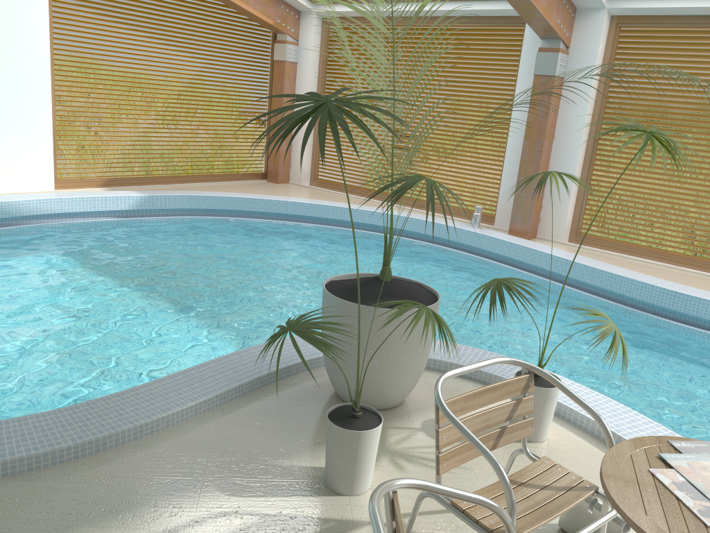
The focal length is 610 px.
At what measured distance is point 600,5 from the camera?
7.71 m

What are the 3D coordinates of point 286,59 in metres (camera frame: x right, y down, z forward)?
(-1.22, -3.67, 10.90)

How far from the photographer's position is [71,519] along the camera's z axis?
7.74 ft

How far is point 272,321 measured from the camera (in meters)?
5.31

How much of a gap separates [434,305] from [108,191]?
6.78m

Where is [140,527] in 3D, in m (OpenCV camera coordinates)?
(-0.82, 1.00, 2.35)

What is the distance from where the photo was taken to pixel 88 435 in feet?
9.11

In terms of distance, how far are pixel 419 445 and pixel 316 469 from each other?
58 centimetres

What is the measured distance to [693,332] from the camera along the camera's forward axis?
20.2 ft

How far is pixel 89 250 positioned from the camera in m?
6.88

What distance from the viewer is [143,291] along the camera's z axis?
18.9ft

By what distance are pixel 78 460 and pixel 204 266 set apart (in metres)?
4.12

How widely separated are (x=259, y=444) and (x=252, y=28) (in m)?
9.77

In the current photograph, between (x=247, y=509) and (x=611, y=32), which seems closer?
(x=247, y=509)

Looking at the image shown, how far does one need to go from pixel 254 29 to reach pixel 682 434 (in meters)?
9.84

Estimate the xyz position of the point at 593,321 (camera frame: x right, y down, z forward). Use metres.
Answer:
(1.13, 0.26, 2.93)

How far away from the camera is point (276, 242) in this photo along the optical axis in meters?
8.11

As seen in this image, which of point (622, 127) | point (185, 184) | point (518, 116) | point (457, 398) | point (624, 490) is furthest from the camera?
point (185, 184)

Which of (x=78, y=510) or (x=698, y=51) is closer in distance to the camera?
(x=78, y=510)

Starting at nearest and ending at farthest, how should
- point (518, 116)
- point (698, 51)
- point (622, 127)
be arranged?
point (622, 127), point (698, 51), point (518, 116)

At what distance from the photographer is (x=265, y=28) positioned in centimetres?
1078

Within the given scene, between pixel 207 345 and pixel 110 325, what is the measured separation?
2.79 feet

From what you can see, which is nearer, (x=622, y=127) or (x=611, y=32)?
(x=622, y=127)
